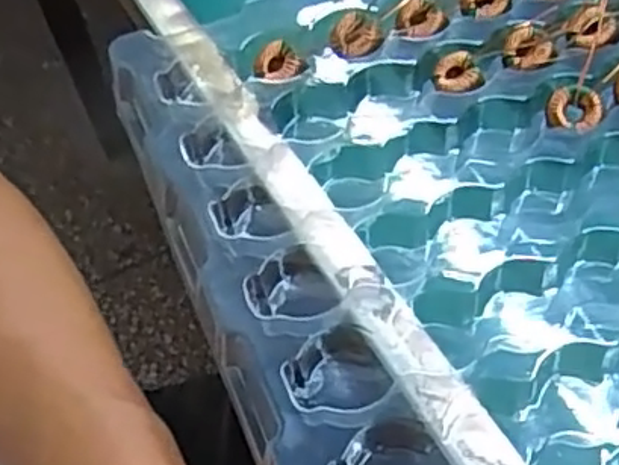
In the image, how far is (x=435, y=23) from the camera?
36.6cm

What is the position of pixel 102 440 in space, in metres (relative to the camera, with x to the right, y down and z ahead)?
(-0.075, 0.076, 0.309)

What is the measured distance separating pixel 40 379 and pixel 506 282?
0.176 m

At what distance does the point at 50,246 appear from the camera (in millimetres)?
366

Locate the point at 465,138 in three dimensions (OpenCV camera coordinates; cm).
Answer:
(6.4, -3.8, 34.1)

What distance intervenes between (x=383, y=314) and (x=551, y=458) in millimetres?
75

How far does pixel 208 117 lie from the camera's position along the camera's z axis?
35.6 centimetres

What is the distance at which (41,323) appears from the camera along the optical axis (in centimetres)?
33.4

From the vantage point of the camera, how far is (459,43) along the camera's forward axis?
360 millimetres

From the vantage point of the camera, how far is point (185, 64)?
1.237 feet

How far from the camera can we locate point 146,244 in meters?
1.232

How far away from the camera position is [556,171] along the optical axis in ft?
1.052

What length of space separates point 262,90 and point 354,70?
0.040 metres

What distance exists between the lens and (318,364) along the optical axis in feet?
0.916

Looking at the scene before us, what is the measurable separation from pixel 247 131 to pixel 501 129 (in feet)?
0.344

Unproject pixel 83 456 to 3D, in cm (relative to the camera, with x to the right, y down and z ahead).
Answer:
(-8.2, 8.2, 30.8)
